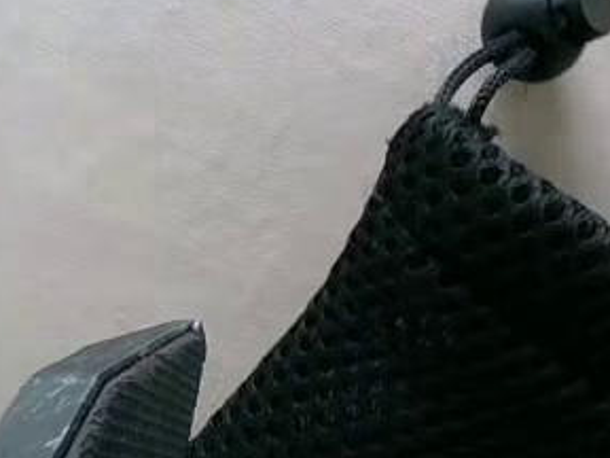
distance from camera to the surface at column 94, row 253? Approx. 12.5 cm.
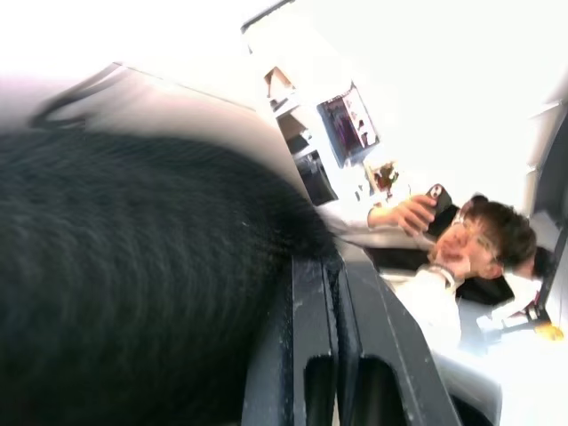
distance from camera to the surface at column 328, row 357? Approx. 6.1 cm.
